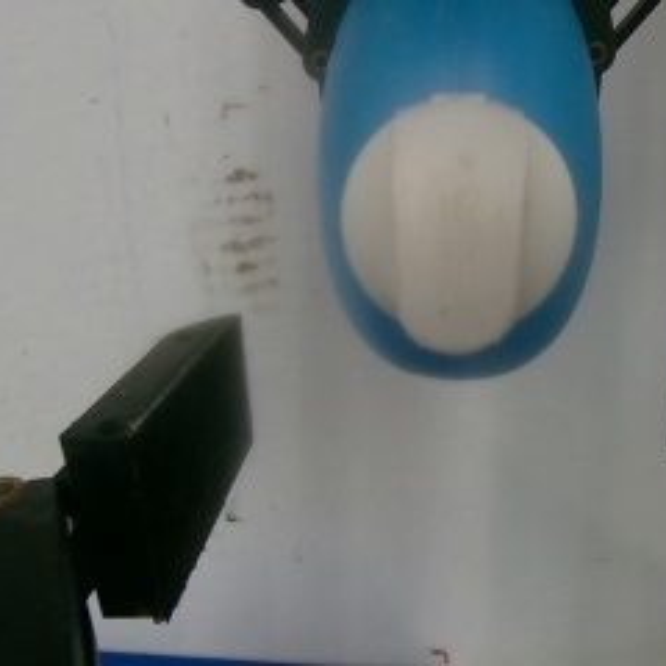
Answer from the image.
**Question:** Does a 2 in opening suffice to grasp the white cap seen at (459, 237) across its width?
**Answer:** Yep.

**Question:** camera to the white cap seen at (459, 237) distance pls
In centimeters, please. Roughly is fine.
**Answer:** 8 cm.

